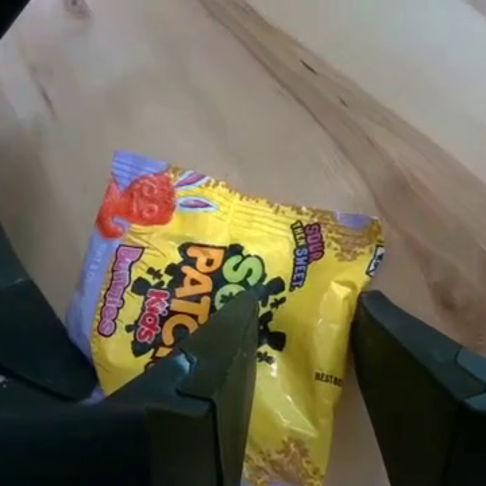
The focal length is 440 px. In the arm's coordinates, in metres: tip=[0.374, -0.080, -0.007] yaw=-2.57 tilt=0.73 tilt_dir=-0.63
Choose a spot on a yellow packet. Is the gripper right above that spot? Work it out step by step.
Yellow packet: at (304, 313)
Spot straight below the gripper: (313, 315)
Offset right in the image ≈ -0.001 m
Offset up in the image ≈ 0.000 m
Image right, in the arm's axes = (cos(yaw), sin(yaw)) = (cos(-2.57), sin(-2.57)) = (-0.841, -0.541)
Image up, in the arm's axes = (-sin(yaw), cos(yaw)) = (0.541, -0.841)
Move = offset right * image right + offset up * image up = -0.001 * (-0.841, -0.541) + 0.000 * (0.541, -0.841) = (0.001, 0.001) m
Target = tip + move = (0.374, -0.080) + (0.001, 0.001) = (0.375, -0.079) m
Length of the move = sqrt(0.001^2 + 0.001^2) = 0.001 m
Lined up (within 0.02 m)? 0.001 < 0.02, so yes
